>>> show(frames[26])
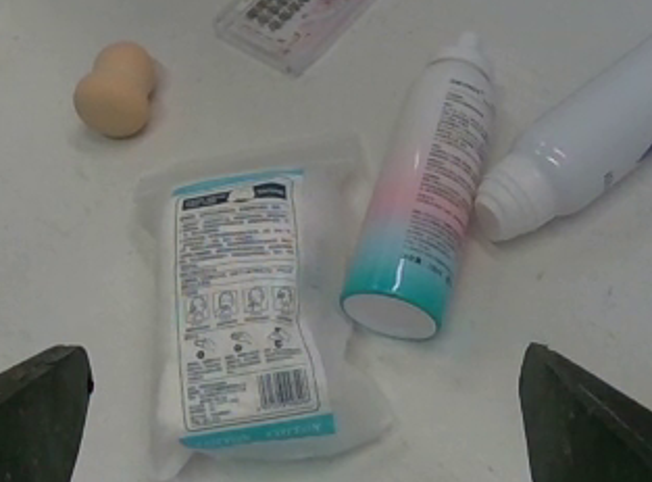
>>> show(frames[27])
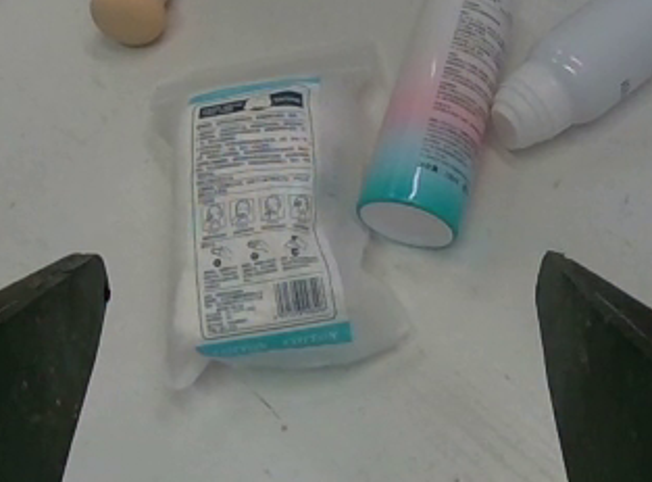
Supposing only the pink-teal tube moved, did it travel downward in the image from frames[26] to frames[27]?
No
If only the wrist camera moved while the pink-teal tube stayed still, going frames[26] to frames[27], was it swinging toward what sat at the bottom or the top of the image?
The bottom
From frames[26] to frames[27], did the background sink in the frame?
No
